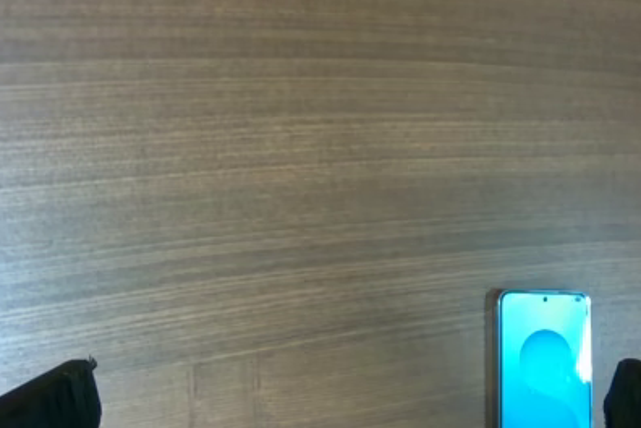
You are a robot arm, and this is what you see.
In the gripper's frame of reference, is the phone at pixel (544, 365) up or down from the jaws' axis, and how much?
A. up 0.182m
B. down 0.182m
B
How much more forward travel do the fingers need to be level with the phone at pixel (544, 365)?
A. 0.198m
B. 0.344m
A
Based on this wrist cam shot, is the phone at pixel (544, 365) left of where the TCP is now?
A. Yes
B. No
B
